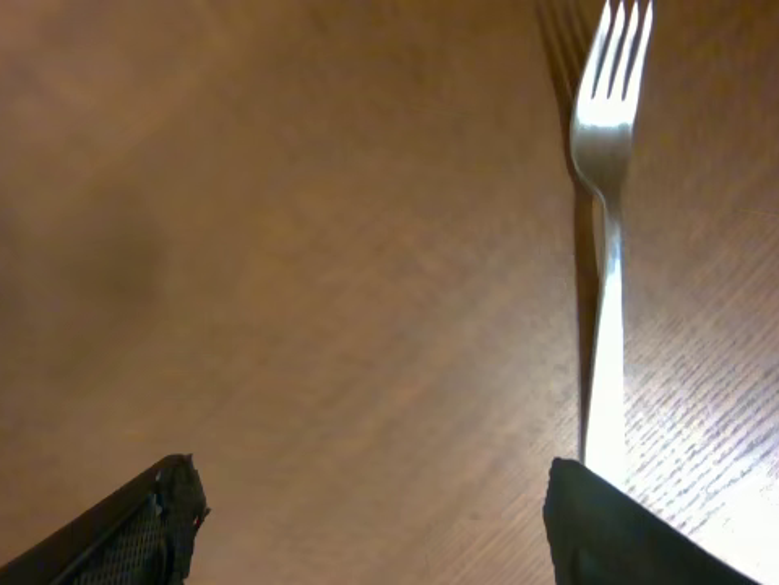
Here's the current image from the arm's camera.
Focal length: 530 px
the fork separation from fingertips: 19.5 cm
